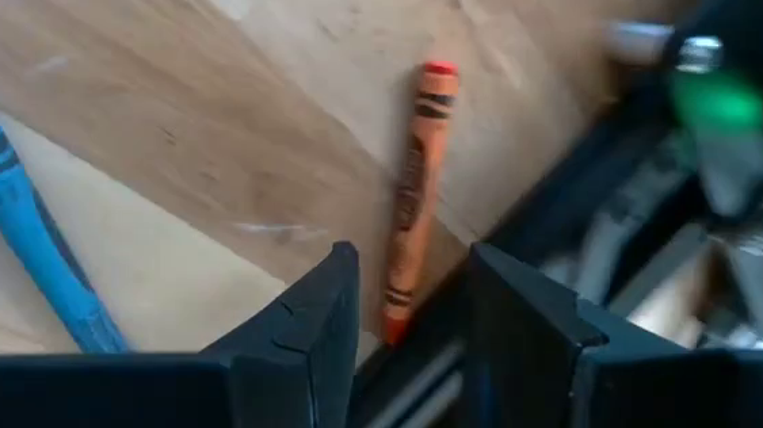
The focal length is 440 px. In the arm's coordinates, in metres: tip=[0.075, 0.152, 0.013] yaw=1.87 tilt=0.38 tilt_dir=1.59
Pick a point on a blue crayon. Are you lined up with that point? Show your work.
Blue crayon: at (21, 229)
Going straight down, the gripper lands at: (381, 208)
Offset right in the image ≈ -0.084 m
Offset up in the image ≈ 0.015 m, after correcting for the viewing angle (in raw pixels, the point is below the landing spot)
Image right, in the arm's axes = (cos(yaw), sin(yaw)) = (cos(1.87), sin(1.87)) = (-0.295, 0.956)
Image up, in the arm's axes = (-sin(yaw), cos(yaw)) = (-0.956, -0.295)
Move = offset right * image right + offset up * image up = -0.084 * (-0.295, 0.956) + 0.015 * (-0.956, -0.295) = (0.010, -0.085) m
New position = tip + move = (0.075, 0.152) + (0.010, -0.085) = (0.085, 0.067) m
Length of the move = sqrt(0.010^2 + (-0.085)^2) = 0.086 m
Lined up (within 0.02 m)? 0.086 >= 0.02, so no
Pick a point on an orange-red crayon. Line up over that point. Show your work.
Orange-red crayon: at (415, 199)
Going straight down, the gripper lands at: (381, 208)
Offset right in the image ≈ 0.009 m
Offset up in the image ≈ 0.003 m
Image right, in the arm's axes = (cos(yaw), sin(yaw)) = (cos(1.87), sin(1.87)) = (-0.295, 0.956)
Image up, in the arm's axes = (-sin(yaw), cos(yaw)) = (-0.956, -0.295)
Move = offset right * image right + offset up * image up = 0.009 * (-0.295, 0.956) + 0.003 * (-0.956, -0.295) = (-0.006, 0.008) m
New position = tip + move = (0.075, 0.152) + (-0.006, 0.008) = (0.069, 0.160) m
Length of the move = sqrt((-0.006)^2 + 0.008^2) = 0.010 m
Lined up before the move (within 0.02 m)? 0.010 < 0.02, so yes
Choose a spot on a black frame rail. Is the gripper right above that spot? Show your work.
Black frame rail: at (549, 234)
Going straight down, the gripper lands at: (381, 208)
Offset right in the image ≈ 0.052 m
Offset up in the image ≈ -0.013 m
Image right, in the arm's axes = (cos(yaw), sin(yaw)) = (cos(1.87), sin(1.87)) = (-0.295, 0.956)
Image up, in the arm's axes = (-sin(yaw), cos(yaw)) = (-0.956, -0.295)
Move = offset right * image right + offset up * image up = 0.052 * (-0.295, 0.956) + (-0.013) * (-0.956, -0.295) = (-0.003, 0.054) m
New position = tip + move = (0.075, 0.152) + (-0.003, 0.054) = (0.072, 0.206) m
Length of the move = sqrt((-0.003)^2 + 0.054^2) = 0.054 m
Lined up (within 0.02 m)? 0.054 >= 0.02, so no
